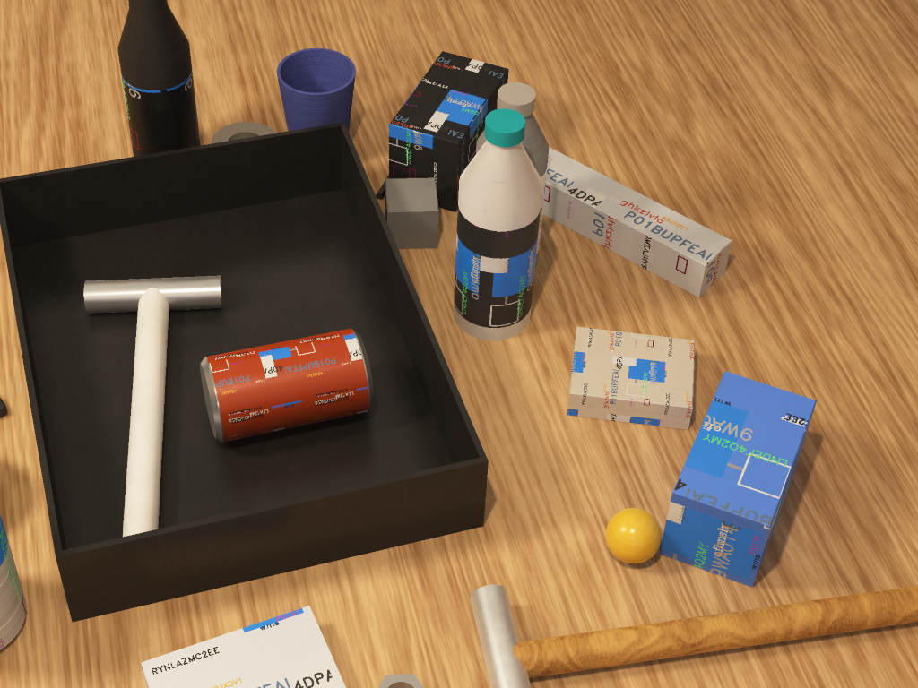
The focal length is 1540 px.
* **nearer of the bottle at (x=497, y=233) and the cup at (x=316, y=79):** bottle
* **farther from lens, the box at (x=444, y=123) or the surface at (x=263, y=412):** box at (x=444, y=123)
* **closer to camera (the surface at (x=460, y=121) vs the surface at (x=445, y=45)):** surface at (x=460, y=121)
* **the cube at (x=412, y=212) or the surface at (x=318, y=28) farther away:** surface at (x=318, y=28)
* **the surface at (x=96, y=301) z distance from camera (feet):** 4.1
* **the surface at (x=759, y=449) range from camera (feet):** 3.6
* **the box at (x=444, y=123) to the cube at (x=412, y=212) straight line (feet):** 0.3
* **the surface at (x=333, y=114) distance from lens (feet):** 4.5
